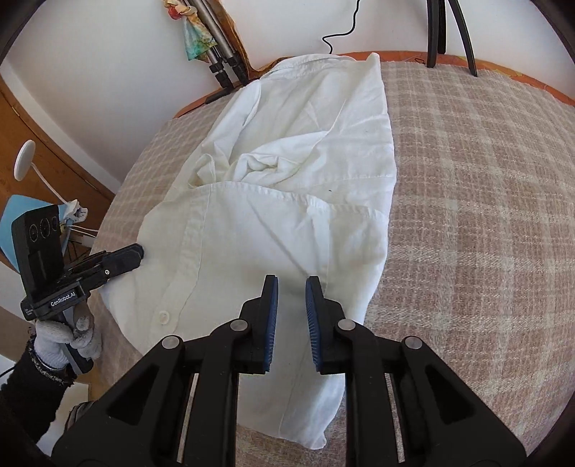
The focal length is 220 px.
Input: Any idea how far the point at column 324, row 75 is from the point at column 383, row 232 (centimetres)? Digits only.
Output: 25.3
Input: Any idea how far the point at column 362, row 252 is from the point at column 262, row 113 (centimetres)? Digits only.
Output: 22.7
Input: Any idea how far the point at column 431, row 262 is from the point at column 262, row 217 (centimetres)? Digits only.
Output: 11.2
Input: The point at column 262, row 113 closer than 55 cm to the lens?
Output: Yes.
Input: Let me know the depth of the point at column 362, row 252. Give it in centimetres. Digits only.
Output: 12.3
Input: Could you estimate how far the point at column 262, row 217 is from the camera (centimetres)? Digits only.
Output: 14.4
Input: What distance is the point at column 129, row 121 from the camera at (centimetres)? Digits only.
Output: 65.2
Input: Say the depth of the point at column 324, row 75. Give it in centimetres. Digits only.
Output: 25.4
